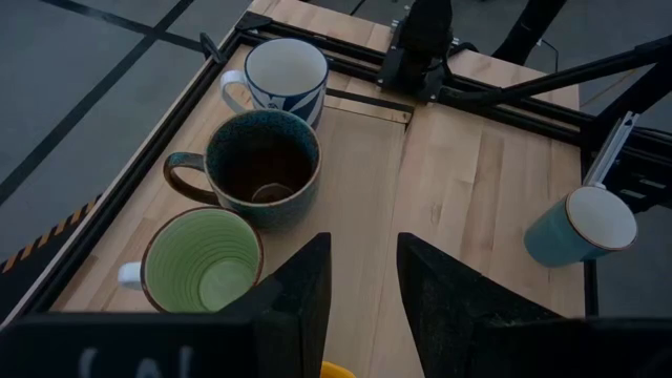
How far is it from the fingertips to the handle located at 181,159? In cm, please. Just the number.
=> 23
